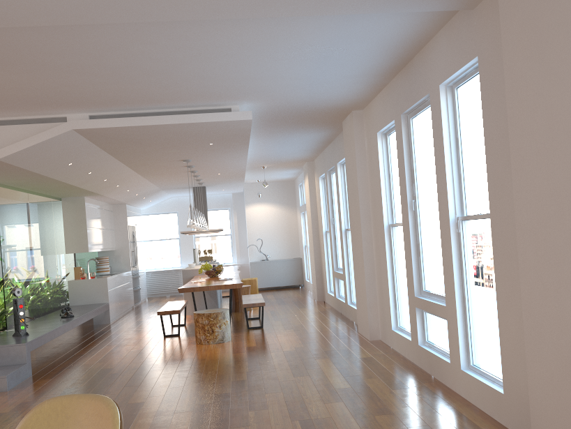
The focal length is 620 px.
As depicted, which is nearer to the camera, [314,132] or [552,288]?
[552,288]

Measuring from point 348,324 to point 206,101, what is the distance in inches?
154

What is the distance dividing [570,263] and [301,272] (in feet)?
41.9

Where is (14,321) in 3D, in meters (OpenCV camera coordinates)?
(-3.16, 1.25, 7.30)

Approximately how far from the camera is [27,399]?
5631 mm

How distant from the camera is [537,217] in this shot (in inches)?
117

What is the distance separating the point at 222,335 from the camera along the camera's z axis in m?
7.88

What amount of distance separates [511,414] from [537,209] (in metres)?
1.45

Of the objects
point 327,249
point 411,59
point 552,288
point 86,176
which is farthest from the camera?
point 327,249

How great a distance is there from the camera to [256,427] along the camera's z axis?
421cm

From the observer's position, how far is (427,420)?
4.04m

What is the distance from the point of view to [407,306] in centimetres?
620

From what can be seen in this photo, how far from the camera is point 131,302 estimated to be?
13.2 m

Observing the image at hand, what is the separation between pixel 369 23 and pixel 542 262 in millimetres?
2133

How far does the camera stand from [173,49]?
455cm

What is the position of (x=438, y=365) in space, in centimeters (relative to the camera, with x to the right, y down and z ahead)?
(127, 126, 506)

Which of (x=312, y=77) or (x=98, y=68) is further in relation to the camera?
(x=312, y=77)

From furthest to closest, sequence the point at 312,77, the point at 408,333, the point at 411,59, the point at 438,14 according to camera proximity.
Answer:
1. the point at 408,333
2. the point at 312,77
3. the point at 411,59
4. the point at 438,14

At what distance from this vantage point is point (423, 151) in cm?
534

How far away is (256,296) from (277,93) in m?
4.38

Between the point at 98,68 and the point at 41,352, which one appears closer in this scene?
the point at 98,68

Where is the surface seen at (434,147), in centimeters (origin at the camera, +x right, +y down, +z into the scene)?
(116, -52, 483)

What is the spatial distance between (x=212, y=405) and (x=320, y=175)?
6.78 metres
